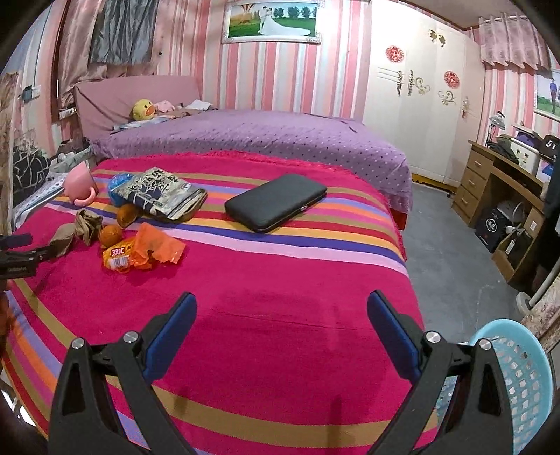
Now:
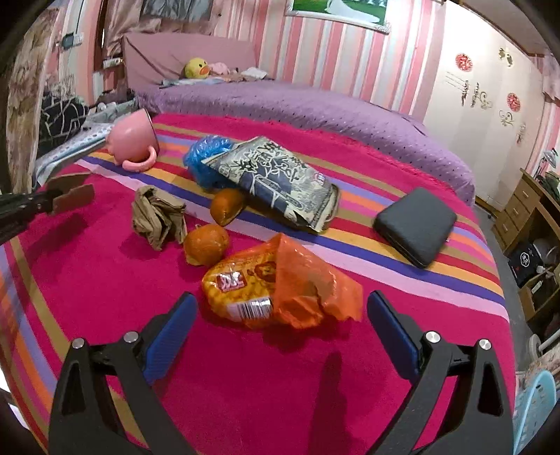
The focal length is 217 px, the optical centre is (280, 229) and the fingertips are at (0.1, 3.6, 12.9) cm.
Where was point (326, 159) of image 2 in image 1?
[207, 172]
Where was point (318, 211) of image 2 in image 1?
[176, 207]
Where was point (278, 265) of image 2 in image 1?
[137, 238]
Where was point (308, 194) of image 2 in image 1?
[171, 197]
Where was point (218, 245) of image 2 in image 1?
[112, 233]
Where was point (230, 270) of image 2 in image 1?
[118, 247]
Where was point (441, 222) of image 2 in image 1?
[297, 195]
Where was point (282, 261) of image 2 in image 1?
[138, 236]
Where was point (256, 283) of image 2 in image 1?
[129, 251]
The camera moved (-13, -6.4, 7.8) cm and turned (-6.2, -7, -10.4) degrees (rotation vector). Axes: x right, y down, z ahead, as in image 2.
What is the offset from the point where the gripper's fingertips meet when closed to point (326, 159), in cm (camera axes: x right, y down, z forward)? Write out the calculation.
Match in image 1: (207, 172)
Lens distortion: too large to triangulate
Depth by eye ≈ 29.9 cm
Right of the camera ≈ 6.6 cm
Down from the camera ≈ -10.2 cm
From the fingertips = (right, down, depth) − fingertips = (6.6, -10.2, 29.9) − (0.1, 3.6, 12.9) = (6.5, -13.8, 17.0) cm
Between the fingers? no
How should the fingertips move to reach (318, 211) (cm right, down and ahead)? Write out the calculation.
Match in image 1: (176, 207)
Lens distortion: too large to triangulate
Depth by eye ≈ 19.7 cm
Right of the camera = (x − centre x) × depth ÷ focal length = (318 − 280) × 19.7 ÷ 217 = 3.4 cm
Down from the camera = (y − centre y) × depth ÷ focal length = (211 − 229) × 19.7 ÷ 217 = -1.6 cm
From the fingertips = (right, down, depth) − fingertips = (3.4, -1.6, 19.7) − (0.1, 3.6, 12.9) = (3.3, -5.2, 6.8) cm
Between the fingers? no
